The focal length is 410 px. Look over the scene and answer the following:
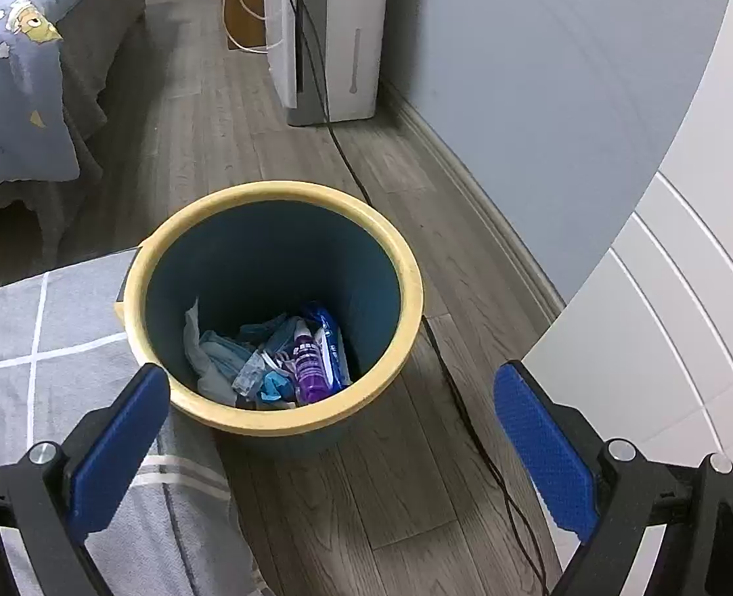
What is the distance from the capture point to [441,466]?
509 millimetres

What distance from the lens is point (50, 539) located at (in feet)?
0.132

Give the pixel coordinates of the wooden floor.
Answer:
[403,537]

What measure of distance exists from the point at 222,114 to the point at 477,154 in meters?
0.679

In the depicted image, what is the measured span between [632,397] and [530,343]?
0.322m

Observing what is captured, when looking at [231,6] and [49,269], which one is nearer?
[49,269]

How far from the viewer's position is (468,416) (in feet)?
1.812

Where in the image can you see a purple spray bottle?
(308, 357)

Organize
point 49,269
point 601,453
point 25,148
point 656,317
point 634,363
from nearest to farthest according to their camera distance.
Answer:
point 601,453
point 656,317
point 634,363
point 25,148
point 49,269

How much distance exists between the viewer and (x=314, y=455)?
501 millimetres

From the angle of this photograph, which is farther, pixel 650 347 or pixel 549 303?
pixel 549 303

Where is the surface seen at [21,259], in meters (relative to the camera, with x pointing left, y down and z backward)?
(0.710, -0.059, -0.608)

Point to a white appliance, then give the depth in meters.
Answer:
(337, 5), 0.708 meters

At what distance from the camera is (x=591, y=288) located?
35.4cm

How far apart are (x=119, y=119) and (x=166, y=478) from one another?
1082mm

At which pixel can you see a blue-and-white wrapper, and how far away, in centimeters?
(331, 334), 47.9 centimeters

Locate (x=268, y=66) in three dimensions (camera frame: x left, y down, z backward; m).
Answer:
(0.320, -0.771, -1.164)

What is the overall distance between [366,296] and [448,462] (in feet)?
0.858

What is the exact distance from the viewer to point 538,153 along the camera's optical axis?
0.557 m

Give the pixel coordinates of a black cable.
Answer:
(469,419)

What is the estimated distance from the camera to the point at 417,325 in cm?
31.9

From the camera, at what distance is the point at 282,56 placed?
2.730ft
